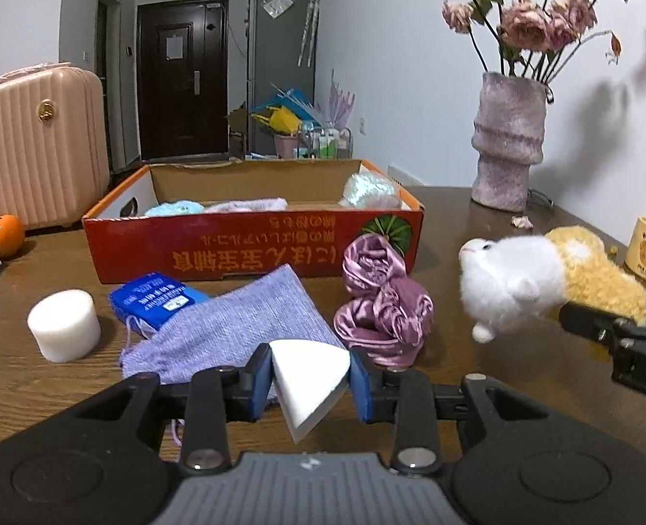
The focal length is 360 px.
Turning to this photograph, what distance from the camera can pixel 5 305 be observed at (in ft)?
0.874

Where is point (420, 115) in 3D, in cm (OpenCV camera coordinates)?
(37.1, -55.2, 126.2)

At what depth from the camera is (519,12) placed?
0.328m

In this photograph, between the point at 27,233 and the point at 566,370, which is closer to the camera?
the point at 566,370

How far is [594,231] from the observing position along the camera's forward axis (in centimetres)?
54.8

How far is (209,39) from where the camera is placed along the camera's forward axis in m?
3.773

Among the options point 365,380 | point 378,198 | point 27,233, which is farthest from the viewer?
point 27,233

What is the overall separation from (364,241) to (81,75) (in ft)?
1.481

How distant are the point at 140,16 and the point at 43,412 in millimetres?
4954

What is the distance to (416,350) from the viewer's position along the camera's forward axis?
0.245 metres

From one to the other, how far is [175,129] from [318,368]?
4823 millimetres

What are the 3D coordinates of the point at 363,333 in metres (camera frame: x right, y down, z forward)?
(0.028, 0.049, 0.247)

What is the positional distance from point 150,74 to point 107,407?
4.879 meters

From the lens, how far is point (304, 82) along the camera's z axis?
2757 millimetres

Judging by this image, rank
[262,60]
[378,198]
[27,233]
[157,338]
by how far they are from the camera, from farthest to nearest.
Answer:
[262,60]
[27,233]
[378,198]
[157,338]

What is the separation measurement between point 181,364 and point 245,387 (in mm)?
119

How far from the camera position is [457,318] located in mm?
301

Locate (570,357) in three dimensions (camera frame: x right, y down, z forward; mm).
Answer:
(213, 80, 251)

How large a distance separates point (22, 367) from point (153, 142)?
4.758 meters

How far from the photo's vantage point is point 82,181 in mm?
419

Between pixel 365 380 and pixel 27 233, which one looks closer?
pixel 365 380

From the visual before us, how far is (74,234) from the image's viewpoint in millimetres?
423

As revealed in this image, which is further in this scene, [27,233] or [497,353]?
[27,233]
